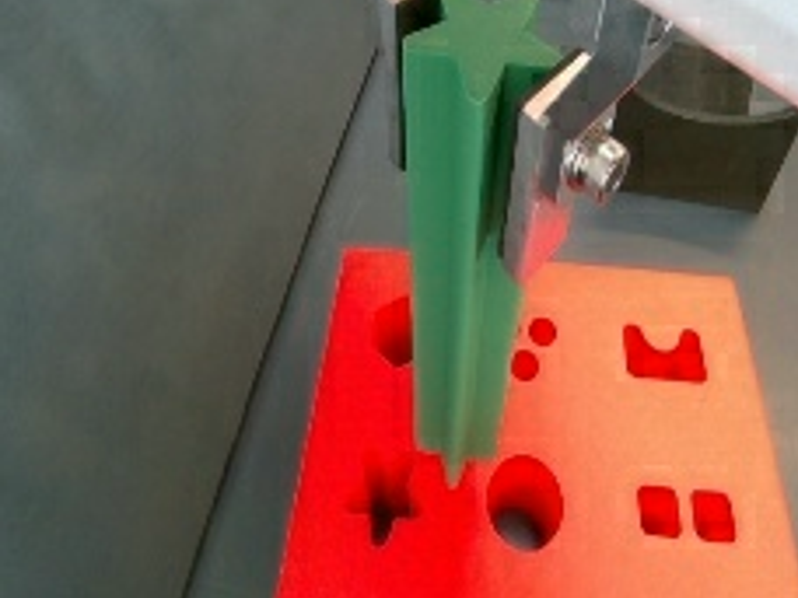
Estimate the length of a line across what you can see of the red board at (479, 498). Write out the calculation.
Real span: about 22.7 cm
Edges: (299, 498), (782, 498)
Span in pixels = 782 - 299 = 483 px
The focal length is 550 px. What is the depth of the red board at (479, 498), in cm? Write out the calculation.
Depth = focal length * real span / span in pixels = 550 * 22.7 / 483 = 25.8 cm
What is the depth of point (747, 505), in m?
0.253
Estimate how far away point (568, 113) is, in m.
0.101
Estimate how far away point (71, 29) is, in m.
0.300
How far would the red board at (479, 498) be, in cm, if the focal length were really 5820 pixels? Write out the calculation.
Depth = focal length * real span / span in pixels = 5820 * 22.7 / 483 = 273.5 cm
